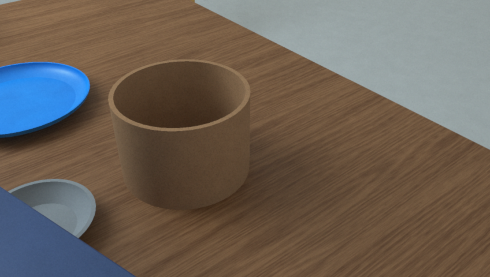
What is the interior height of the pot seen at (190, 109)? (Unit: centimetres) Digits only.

7.5

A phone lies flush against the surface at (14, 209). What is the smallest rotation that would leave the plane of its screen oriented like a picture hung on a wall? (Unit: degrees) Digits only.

90

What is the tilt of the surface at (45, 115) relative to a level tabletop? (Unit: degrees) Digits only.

0

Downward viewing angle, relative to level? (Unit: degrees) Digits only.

36

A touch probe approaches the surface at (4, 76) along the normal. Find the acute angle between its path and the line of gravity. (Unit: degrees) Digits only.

26

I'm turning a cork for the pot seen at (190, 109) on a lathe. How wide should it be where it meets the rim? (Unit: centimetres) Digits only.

10.6

